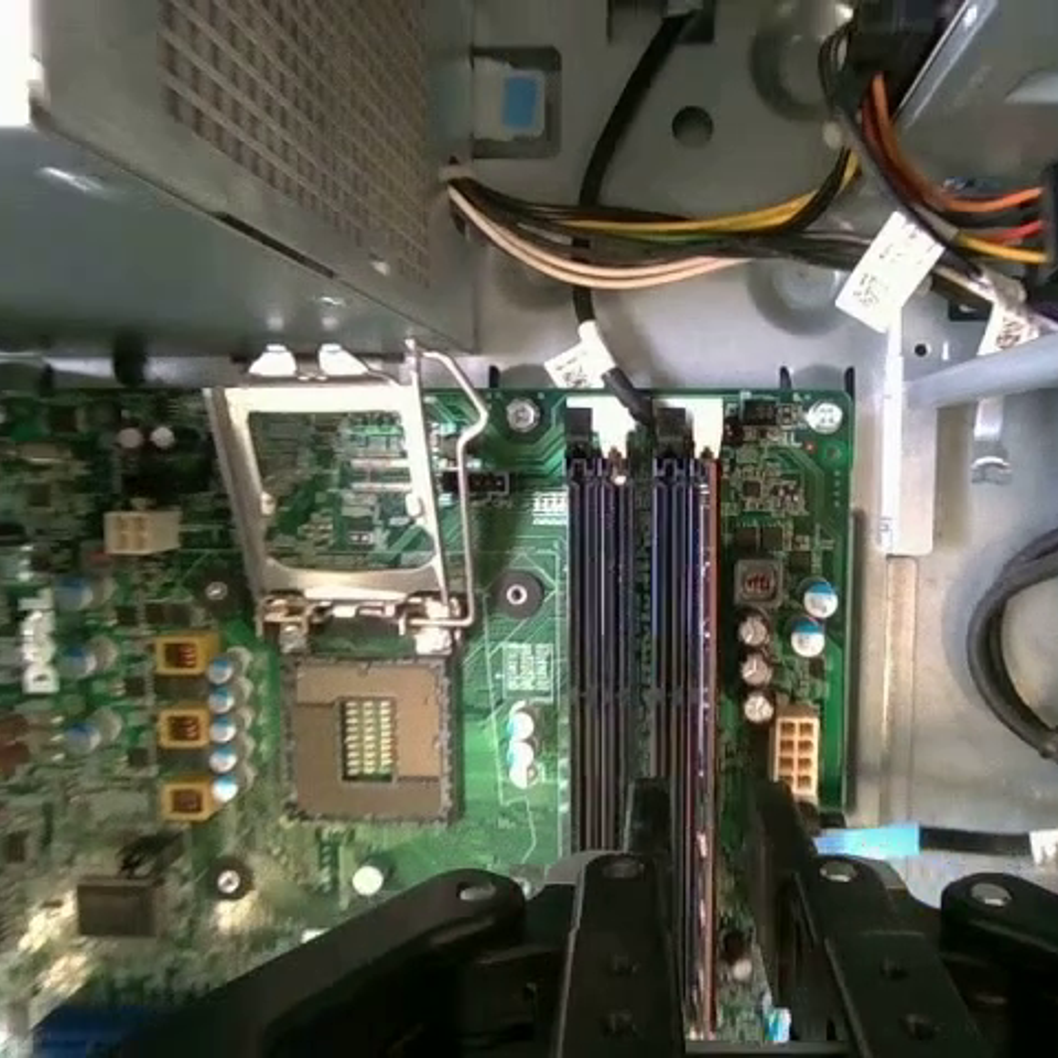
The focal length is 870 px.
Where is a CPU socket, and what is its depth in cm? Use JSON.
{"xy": [366, 739], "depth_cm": 21.7}
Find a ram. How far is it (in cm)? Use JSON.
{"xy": [708, 644], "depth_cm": 20.0}
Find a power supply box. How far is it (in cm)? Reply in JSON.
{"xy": [234, 155], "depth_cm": 9.7}
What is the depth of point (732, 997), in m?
0.21
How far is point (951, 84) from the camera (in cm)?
14.5
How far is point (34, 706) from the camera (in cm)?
21.9
